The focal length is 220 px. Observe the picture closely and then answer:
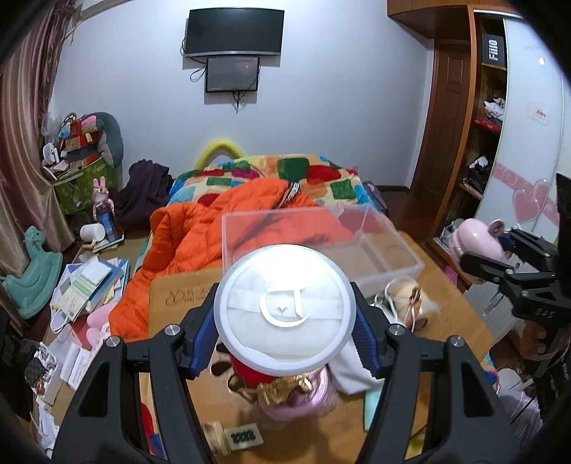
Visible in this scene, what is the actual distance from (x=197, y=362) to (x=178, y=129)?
1840 mm

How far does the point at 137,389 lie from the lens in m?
0.05

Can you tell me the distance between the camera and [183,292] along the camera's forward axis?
288 millimetres

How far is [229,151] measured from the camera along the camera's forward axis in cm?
169.3

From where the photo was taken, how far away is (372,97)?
1717mm

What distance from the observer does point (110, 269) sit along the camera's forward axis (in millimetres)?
559

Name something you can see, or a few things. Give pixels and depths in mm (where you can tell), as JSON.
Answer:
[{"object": "gold bow", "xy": [282, 387], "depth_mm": 165}, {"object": "white cloth pouch", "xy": [357, 371], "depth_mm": 181}, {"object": "orange quilt", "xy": [200, 235], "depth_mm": 423}, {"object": "wooden table", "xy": [453, 296], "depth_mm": 309}, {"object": "small tile", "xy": [246, 435]}, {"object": "cream jar", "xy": [403, 303], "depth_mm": 229}]

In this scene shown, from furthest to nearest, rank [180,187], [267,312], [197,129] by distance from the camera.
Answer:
1. [197,129]
2. [180,187]
3. [267,312]

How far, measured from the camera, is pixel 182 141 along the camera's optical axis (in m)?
1.53

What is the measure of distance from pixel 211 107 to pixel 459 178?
6.354 feet

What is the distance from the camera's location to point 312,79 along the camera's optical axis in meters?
1.52

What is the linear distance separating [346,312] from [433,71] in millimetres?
2786

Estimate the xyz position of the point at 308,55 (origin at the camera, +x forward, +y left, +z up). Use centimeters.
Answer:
(137.9, -18.5, 144.0)

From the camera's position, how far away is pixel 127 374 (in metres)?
0.05

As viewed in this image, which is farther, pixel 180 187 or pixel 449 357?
pixel 180 187

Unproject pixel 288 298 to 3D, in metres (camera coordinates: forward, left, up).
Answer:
(0.091, -0.001, -0.029)

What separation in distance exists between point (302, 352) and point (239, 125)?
1819mm

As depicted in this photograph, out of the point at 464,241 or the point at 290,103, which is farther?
the point at 290,103
